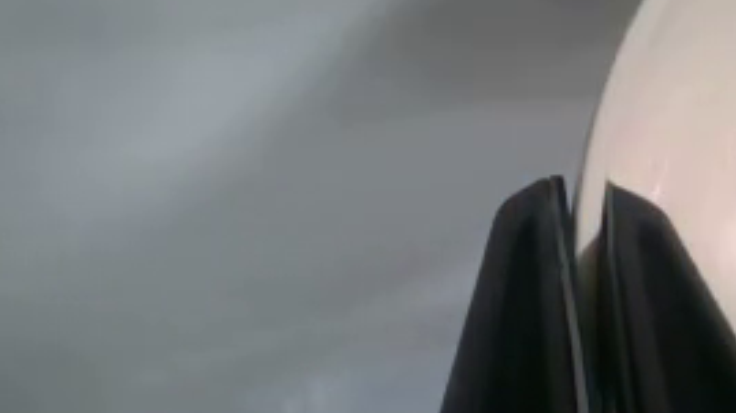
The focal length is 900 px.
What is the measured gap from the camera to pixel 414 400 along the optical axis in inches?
26.95

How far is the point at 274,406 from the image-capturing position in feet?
2.279

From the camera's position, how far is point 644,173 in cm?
13.4

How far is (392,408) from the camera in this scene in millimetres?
683

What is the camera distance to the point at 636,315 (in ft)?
0.303

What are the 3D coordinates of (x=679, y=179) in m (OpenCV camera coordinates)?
(0.053, -0.005, 0.146)

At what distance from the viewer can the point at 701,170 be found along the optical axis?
149 millimetres

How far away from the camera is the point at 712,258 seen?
153 mm

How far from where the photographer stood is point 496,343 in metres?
0.093

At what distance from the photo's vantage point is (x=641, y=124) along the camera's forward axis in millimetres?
125
